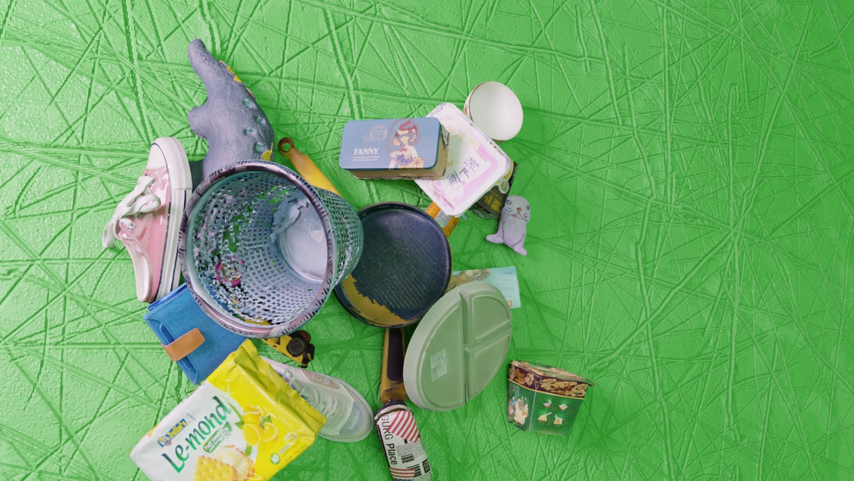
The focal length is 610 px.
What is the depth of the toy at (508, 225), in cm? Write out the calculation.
Edge pixels: (525, 198), (506, 245)
Actual size across the view ≈ 9.3 cm
Apparent size = √((525 − 506)² + (245 − 198)²) = 51 px
Distance = focal length × actual size / apparent size = 610 × 9.3 / 51 = 111.2 cm
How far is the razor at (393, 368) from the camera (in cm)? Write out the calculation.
Edge pixels: (391, 328), (393, 405)
Actual size across the view ≈ 12.3 cm
Apparent size = √((393 − 391)² + (405 − 328)²) = 77 px
Distance = focal length × actual size / apparent size = 610 × 12.3 / 77 = 97.4 cm
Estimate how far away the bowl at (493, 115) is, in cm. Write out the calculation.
Edge pixels: (474, 87), (518, 132)
Actual size across the view ≈ 11.6 cm
Apparent size = √((518 − 474)² + (132 − 87)²) = 63 px
Distance = focal length × actual size / apparent size = 610 × 11.6 / 63 = 112.3 cm
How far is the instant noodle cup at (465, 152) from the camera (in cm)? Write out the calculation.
Edge pixels: (428, 114), (496, 183)
Actual size across the view ≈ 16.3 cm
Apparent size = √((496 − 428)² + (183 − 114)²) = 97 px
Distance = focal length × actual size / apparent size = 610 × 16.3 / 97 = 102.5 cm
